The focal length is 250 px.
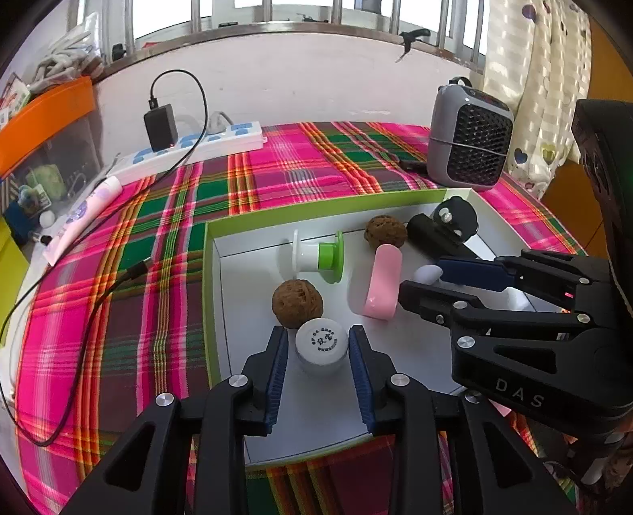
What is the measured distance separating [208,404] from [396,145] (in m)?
0.411

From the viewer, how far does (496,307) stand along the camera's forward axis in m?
0.151

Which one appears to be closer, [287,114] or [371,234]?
[371,234]

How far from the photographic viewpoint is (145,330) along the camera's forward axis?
0.133m

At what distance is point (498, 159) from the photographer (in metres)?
0.229

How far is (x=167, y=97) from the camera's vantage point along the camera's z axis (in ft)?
1.124

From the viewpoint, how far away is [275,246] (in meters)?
0.185

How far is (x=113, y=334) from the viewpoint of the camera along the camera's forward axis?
0.127 metres

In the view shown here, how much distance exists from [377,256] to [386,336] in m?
0.048

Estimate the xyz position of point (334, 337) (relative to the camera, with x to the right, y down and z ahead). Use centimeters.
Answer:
(0.9, 3.9, 11.5)

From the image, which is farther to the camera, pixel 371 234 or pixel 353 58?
pixel 353 58

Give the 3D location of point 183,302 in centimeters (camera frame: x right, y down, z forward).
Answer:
(-9.1, 3.0, 14.9)

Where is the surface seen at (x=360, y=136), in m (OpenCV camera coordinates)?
(0.073, -0.203, 0.377)

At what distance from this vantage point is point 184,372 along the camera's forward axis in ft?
0.384

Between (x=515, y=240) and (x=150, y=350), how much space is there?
0.290 m

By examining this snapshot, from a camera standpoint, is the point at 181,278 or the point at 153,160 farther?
the point at 153,160

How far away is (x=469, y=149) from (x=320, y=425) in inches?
11.50

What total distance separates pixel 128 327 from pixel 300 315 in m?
0.126

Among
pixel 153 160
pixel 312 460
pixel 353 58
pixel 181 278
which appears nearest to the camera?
pixel 312 460

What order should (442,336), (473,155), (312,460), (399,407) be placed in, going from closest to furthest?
(399,407), (312,460), (442,336), (473,155)

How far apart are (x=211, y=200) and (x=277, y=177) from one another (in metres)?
0.077

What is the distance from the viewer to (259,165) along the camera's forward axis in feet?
0.931

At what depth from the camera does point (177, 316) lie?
0.142 m
